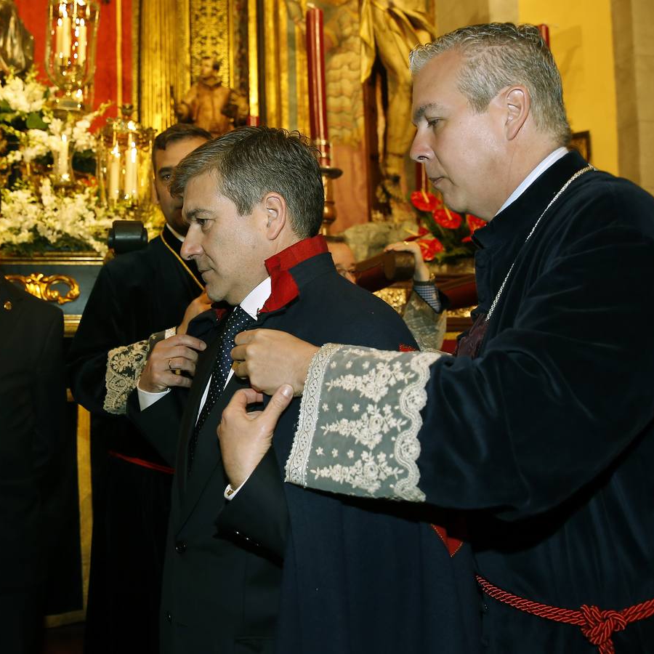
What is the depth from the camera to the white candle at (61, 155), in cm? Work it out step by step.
Opposite edges: (61, 135), (63, 183)
True span parallel to the image plane ≈ 25.6 cm
Span in the image = √((63 - 61)² + (183 - 135)²) = 48 px
Focal length ≈ 900 px
Distance from the camera = focal length · true span / span in the image = 900 · 25.6 / 48 = 480.0 cm
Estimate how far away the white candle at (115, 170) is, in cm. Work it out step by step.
Opposite edges: (114, 147), (114, 201)
True span parallel to the image plane ≈ 28.2 cm
Span in the image = 201 - 147 = 54 px
Distance from the camera = focal length · true span / span in the image = 900 · 28.2 / 54 = 470.0 cm
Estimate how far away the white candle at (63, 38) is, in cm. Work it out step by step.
Opposite edges: (63, 4), (63, 65)
True span parallel to the image plane ≈ 35.5 cm
Span in the image = 65 - 4 = 61 px
Distance from the camera = focal length · true span / span in the image = 900 · 35.5 / 61 = 523.8 cm
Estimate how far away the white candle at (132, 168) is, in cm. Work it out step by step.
Opposite edges: (133, 144), (131, 200)
True span parallel to the image plane ≈ 28.6 cm
Span in the image = √((133 - 131)² + (200 - 144)²) = 56 px
Distance from the camera = focal length · true span / span in the image = 900 · 28.6 / 56 = 459.6 cm
